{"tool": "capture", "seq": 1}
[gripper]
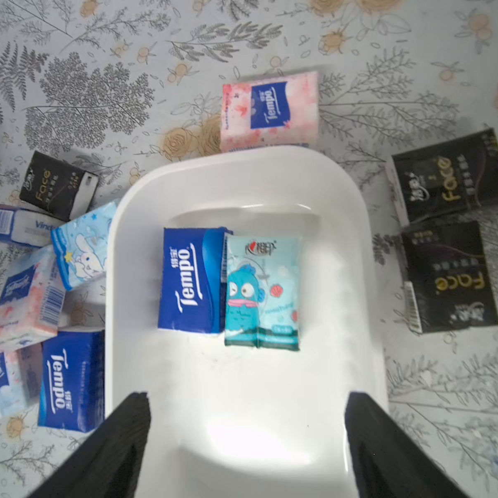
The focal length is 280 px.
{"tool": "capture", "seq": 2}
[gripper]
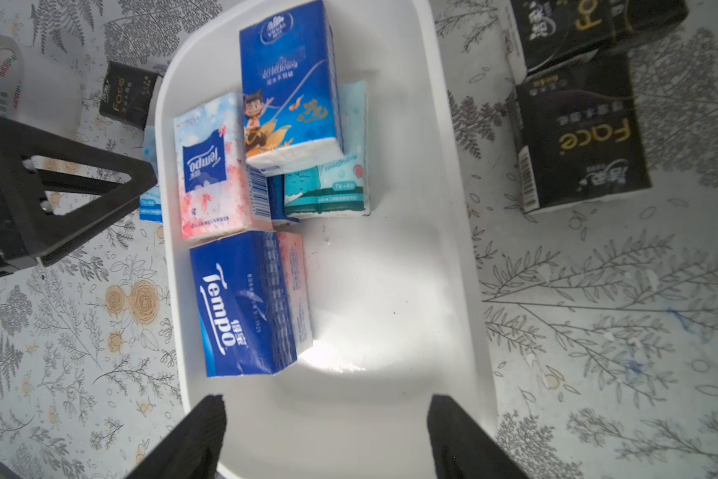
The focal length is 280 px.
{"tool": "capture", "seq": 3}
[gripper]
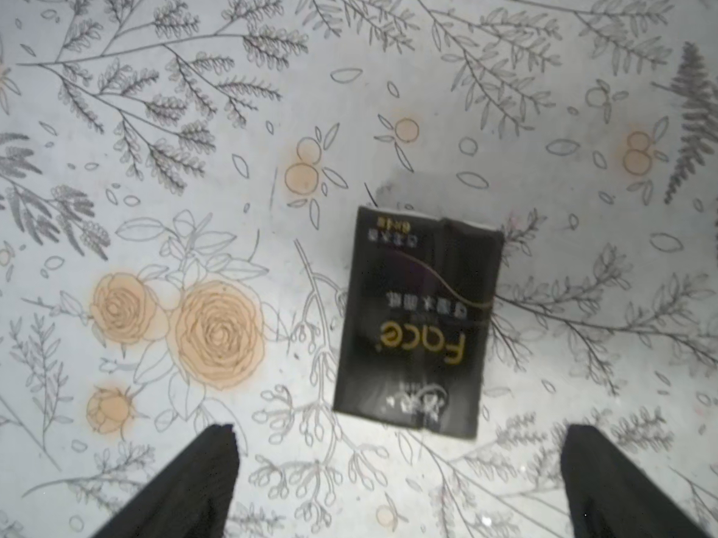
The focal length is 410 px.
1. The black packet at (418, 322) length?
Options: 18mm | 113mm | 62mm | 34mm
62mm
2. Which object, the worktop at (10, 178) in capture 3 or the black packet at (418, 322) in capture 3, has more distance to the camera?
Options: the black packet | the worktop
the worktop
